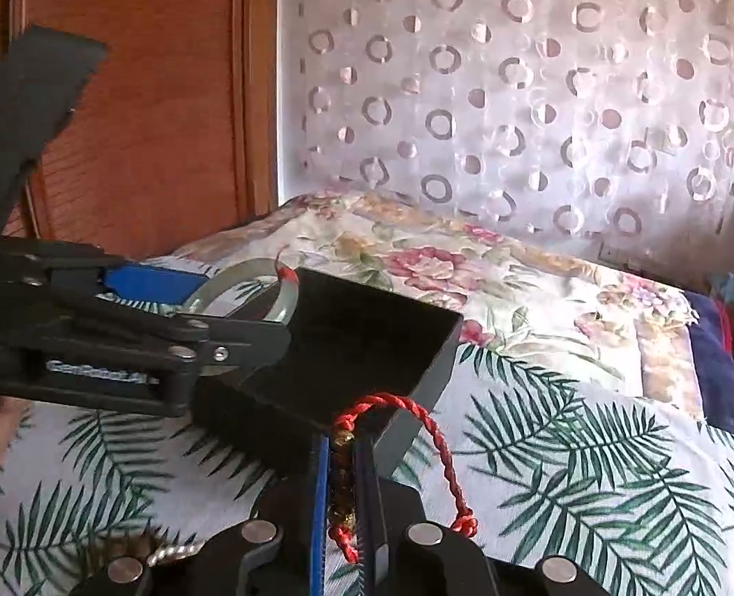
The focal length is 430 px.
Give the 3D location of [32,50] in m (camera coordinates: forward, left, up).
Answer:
(0.072, 0.084, 0.069)

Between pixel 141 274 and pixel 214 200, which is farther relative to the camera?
pixel 214 200

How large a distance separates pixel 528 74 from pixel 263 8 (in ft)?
4.343

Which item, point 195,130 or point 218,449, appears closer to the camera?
point 218,449

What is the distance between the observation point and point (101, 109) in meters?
0.791

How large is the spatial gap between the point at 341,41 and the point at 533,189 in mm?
1183

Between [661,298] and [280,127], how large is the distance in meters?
2.025

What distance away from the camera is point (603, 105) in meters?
1.548

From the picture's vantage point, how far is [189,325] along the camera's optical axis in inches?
4.94

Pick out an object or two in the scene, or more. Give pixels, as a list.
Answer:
- red cord bracelet [442, 438]

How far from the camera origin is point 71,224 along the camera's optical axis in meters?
0.804

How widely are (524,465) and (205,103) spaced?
1231mm

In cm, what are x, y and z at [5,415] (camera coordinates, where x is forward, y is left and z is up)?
(10.8, 12.8, -3.8)

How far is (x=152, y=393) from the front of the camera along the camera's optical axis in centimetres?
11.1

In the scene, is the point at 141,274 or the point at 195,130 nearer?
the point at 141,274

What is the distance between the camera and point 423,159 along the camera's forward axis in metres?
2.025

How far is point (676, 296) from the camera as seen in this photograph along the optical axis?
108.0cm

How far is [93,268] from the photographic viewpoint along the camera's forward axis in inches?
6.70
